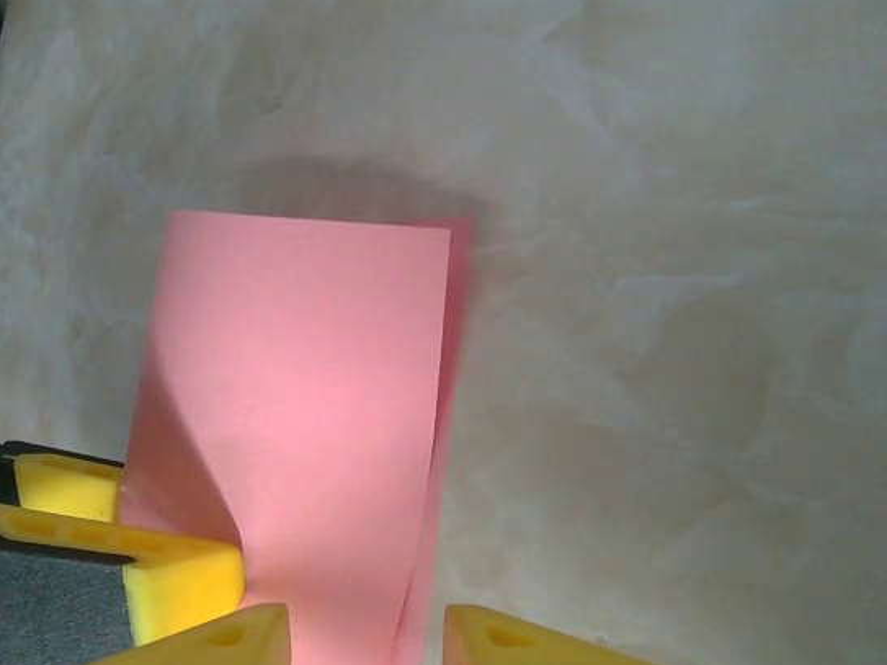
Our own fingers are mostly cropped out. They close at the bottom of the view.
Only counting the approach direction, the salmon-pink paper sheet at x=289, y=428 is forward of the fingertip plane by 7.1 centimetres.
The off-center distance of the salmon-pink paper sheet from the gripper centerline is 1.9 centimetres to the left.
